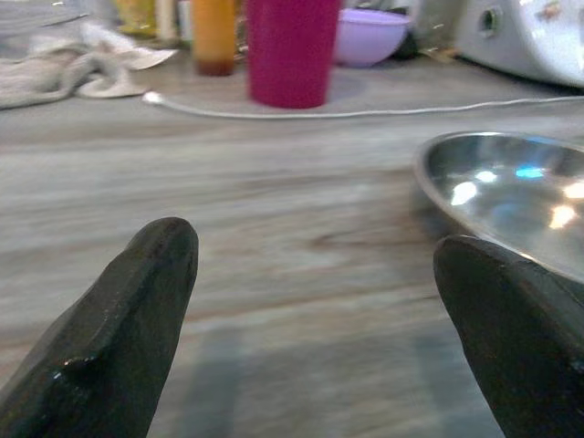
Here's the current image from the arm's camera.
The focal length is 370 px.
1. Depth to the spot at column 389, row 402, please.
12.1 centimeters
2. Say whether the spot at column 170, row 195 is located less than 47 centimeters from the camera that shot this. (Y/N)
Y
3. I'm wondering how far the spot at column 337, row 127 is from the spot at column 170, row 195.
16.8 centimeters
